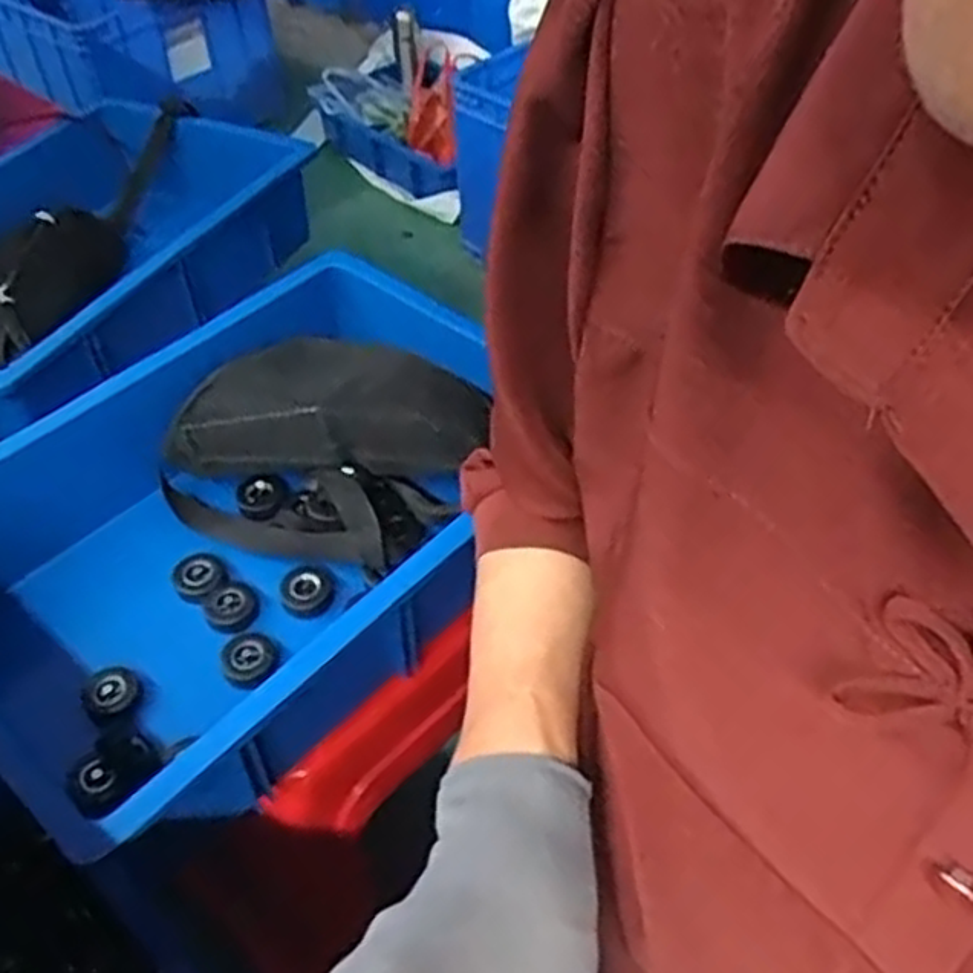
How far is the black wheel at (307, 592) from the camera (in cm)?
70.2
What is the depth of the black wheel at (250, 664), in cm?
66.8
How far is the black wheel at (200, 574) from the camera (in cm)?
71.4
